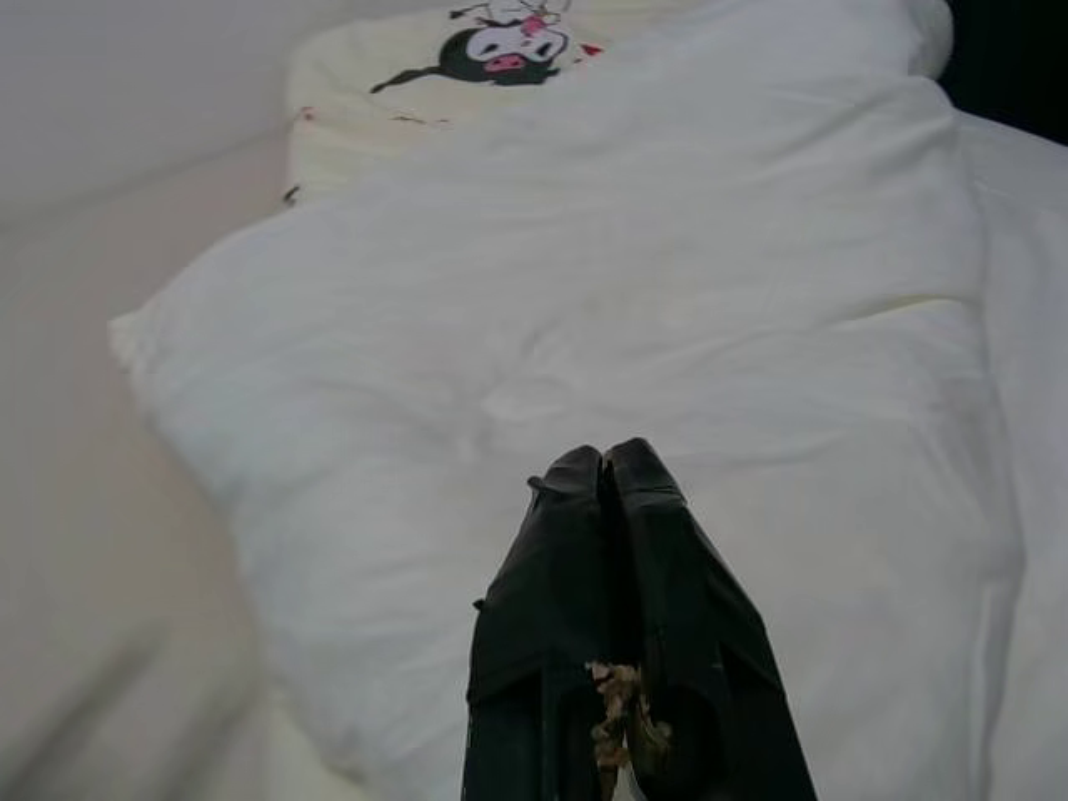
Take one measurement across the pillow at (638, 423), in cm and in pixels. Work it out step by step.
Real span ≈ 31.9 cm
Edges: (198, 475), (989, 383)
Span in the image = √((989 - 198)² + (475 - 383)²) = 796 px
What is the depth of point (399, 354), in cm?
31.5
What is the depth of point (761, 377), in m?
0.27
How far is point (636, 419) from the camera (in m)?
0.27
